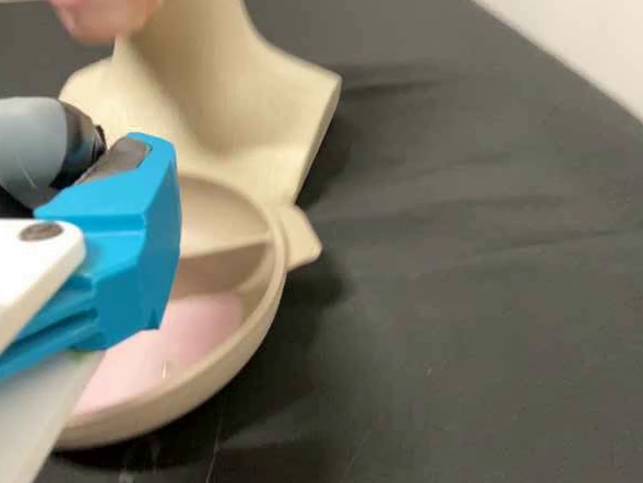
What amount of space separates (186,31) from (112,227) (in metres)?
0.265

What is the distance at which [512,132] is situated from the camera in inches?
15.56

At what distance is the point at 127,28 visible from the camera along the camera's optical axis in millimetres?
255

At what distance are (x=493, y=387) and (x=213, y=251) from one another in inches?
6.06

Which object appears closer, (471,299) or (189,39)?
(471,299)

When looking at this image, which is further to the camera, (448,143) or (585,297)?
(448,143)

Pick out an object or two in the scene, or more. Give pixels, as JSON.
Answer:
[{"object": "bowl", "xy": [265, 272]}]

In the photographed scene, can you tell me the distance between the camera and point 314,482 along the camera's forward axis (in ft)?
0.652

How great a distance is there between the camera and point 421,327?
0.253 metres

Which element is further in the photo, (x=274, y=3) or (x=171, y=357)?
(x=274, y=3)

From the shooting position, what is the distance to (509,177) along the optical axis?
34.8 centimetres

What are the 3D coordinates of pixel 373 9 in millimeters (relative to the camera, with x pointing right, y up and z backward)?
(76, 337, -678)

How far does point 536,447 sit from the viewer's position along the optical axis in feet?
0.670

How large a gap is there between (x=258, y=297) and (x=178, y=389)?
0.253 ft

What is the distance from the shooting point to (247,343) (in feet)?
0.670

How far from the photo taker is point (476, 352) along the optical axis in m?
0.240

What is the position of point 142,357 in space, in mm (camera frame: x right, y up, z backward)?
(-90, -58, -240)

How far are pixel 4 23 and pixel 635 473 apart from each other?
0.904 m
